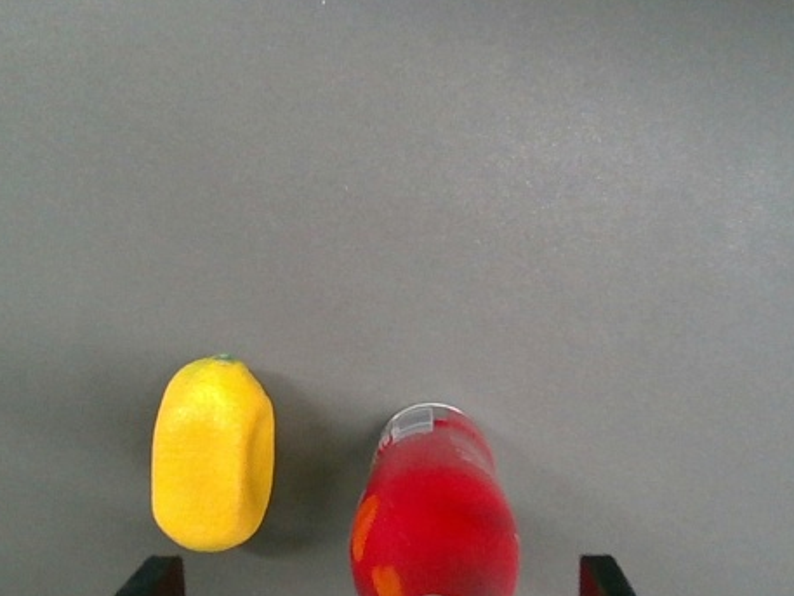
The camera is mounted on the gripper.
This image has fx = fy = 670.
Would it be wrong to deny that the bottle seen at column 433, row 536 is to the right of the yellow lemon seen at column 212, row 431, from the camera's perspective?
yes
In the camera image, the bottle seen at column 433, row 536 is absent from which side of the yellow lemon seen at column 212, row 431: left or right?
left
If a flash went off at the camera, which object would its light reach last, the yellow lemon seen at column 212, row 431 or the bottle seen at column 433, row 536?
the yellow lemon
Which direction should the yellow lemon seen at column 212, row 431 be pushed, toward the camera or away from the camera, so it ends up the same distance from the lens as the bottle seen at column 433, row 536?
toward the camera
